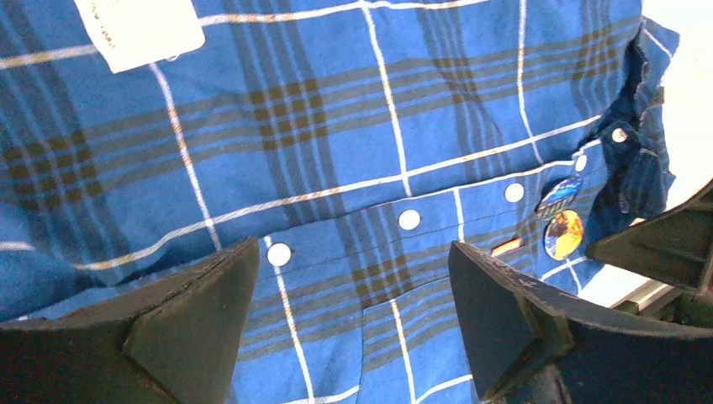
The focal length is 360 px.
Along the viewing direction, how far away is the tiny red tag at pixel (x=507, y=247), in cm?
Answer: 25.8 centimeters
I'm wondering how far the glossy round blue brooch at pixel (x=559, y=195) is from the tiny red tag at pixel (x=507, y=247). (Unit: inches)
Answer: 2.5 inches
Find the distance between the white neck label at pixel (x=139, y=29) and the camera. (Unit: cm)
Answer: 17.8 centimeters
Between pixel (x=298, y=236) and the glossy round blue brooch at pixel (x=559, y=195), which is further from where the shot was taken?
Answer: the glossy round blue brooch at pixel (x=559, y=195)
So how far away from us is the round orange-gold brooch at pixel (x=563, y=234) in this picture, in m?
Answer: 0.305 meters
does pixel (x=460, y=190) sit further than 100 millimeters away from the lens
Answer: yep
